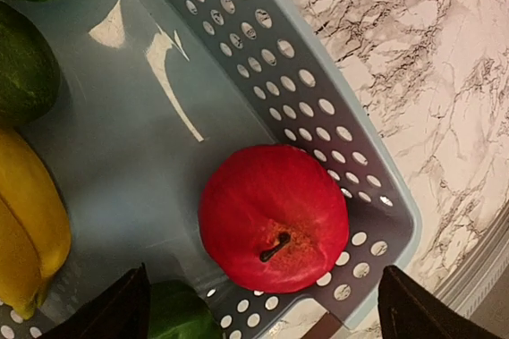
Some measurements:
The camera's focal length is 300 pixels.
To bring the banana located at <13, 269> to the basket located at <192, 62>, should the robot move it toward the left or the right side of the image?

Right

To increase the distance from the basket located at <192, 62>, which vertical direction in the image should the gripper take?

Down

In screen terms, is the basket located at <192, 62> up or down from the banana located at <13, 269>?

Up

Does moving the basket located at <192, 62> to where the banana located at <13, 269> is mean moving it farther from the camera or closer to the camera?

Closer

